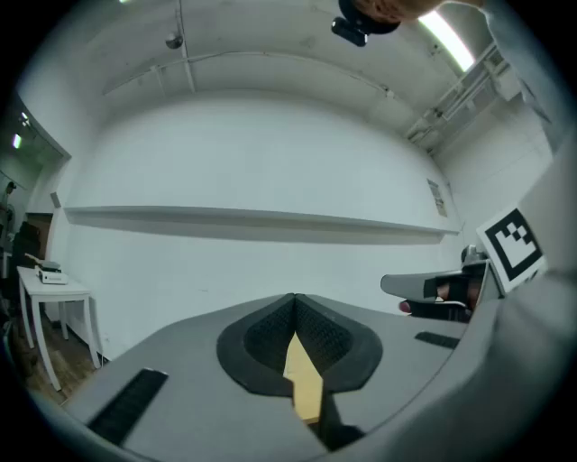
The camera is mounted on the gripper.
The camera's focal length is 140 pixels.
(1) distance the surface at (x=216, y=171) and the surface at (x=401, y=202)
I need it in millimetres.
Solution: 1552
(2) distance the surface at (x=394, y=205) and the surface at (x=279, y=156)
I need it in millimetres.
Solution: 1053
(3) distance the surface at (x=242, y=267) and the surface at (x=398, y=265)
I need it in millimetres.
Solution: 1330
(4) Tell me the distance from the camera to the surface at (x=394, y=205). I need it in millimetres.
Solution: 1017
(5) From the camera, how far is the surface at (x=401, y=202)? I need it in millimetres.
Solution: 1053
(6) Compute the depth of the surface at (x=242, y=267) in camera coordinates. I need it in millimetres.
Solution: 810
